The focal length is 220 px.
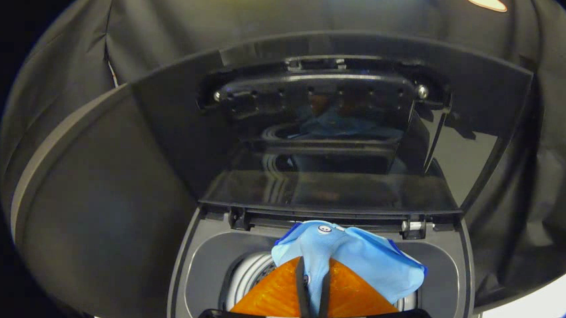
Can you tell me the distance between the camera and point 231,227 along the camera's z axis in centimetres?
28.1

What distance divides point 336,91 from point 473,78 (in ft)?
0.349

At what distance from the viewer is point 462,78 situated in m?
0.106

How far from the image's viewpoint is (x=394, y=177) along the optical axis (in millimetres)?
188

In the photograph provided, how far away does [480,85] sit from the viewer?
0.335 feet

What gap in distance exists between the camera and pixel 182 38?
61.3 cm

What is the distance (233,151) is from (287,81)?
0.104 metres

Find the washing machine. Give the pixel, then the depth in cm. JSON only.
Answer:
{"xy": [199, 257], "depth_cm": 25.8}

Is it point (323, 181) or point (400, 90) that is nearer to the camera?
point (400, 90)

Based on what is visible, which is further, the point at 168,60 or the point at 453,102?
the point at 168,60

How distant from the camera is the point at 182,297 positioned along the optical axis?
21.0 centimetres

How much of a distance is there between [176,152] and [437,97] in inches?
10.31

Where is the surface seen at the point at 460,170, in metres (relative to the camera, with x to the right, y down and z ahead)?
(0.171, 0.010, 0.161)

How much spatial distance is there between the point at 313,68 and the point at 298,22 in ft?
1.878

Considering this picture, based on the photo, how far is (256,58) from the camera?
0.463 ft

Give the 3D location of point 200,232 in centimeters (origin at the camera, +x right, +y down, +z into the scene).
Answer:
(-12.2, 11.6, 28.1)

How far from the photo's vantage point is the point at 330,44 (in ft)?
0.404

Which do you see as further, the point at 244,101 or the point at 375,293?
the point at 244,101
